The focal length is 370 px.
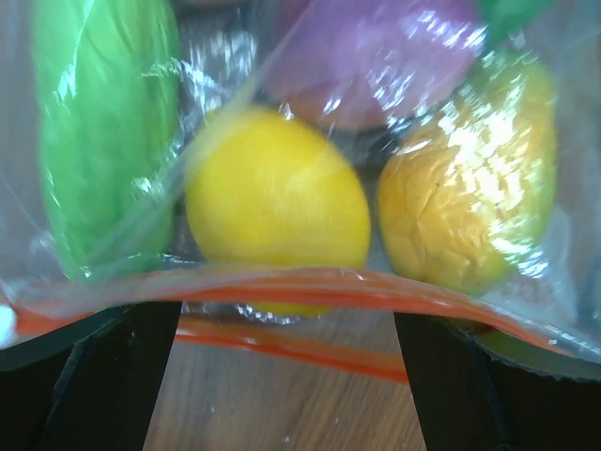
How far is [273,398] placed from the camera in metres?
0.196

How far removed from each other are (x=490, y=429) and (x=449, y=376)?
21 mm

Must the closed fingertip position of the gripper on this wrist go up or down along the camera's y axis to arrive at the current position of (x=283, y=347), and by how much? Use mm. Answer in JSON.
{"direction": "down", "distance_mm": 38}

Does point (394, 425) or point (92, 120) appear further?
point (394, 425)

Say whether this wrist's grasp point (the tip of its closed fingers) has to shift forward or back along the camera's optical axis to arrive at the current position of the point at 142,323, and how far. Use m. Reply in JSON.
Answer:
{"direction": "back", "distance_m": 0.037}

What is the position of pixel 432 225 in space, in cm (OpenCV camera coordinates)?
(4.4, -0.1, 12.8)

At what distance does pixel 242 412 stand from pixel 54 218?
0.444 ft

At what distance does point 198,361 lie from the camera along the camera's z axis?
7.17 inches

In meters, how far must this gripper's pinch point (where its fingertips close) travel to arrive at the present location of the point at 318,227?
0.034

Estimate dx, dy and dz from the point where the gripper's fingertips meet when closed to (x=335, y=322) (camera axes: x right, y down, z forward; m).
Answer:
(0.024, 0.026, 0.049)

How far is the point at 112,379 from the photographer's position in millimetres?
94

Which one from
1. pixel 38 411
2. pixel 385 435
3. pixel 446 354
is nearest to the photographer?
pixel 38 411

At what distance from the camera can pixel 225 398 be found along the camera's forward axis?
0.190 m

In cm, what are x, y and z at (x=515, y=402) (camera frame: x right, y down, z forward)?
(3.7, 3.1, 6.4)

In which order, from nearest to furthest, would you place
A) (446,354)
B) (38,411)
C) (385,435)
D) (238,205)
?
(38,411) < (446,354) < (238,205) < (385,435)

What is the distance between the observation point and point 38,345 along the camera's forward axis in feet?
0.267

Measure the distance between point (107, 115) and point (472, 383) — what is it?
0.127 meters

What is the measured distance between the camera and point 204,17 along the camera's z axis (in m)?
0.144

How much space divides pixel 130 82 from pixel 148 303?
0.071 meters

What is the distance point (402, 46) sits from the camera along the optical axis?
13.2 centimetres

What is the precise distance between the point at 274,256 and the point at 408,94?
7.7 centimetres

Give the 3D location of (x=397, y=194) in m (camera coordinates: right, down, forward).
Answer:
(0.033, -0.012, 0.132)

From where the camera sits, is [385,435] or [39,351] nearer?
[39,351]

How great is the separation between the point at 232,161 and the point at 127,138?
0.114 feet

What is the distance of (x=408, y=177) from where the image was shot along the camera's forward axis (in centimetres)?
13.1

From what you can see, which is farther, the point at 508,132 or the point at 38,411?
the point at 508,132

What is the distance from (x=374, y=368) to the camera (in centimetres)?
20.9
